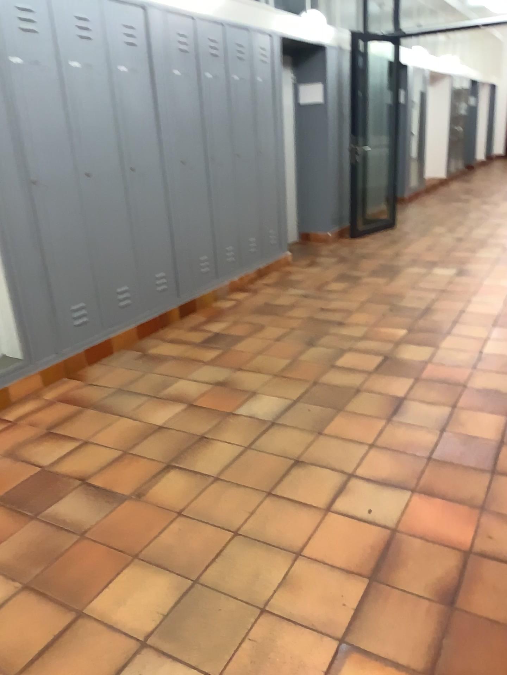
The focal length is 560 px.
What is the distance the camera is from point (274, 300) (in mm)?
4750

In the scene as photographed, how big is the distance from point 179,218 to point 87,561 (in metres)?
2.92

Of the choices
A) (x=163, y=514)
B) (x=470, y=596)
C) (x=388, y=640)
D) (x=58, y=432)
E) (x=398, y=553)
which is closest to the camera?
(x=388, y=640)

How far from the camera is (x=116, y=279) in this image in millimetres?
3783

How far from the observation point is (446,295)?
4.62m

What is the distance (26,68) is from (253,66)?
240 centimetres

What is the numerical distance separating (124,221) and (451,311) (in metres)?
2.49

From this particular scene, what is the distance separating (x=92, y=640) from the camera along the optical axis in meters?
1.60

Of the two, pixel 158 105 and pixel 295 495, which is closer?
pixel 295 495

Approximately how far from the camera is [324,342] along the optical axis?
12.3ft

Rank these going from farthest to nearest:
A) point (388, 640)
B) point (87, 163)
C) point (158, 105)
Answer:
point (158, 105)
point (87, 163)
point (388, 640)

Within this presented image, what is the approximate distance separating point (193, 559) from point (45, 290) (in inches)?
80.0

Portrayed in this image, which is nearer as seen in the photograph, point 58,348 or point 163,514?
point 163,514

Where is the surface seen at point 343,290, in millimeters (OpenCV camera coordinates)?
(801, -353, 4930)

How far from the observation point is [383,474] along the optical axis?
7.52ft

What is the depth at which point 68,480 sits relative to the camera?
2.37 metres

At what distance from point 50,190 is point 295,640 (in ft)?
8.81

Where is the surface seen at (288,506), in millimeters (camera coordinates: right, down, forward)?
(135, 670, 2125)

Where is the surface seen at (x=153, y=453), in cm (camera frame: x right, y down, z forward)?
(-45, 56, 254)

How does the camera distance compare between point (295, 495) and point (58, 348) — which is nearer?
point (295, 495)

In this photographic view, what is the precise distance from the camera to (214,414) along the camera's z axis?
2875 millimetres

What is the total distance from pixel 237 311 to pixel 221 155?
132 cm

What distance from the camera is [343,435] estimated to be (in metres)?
2.61
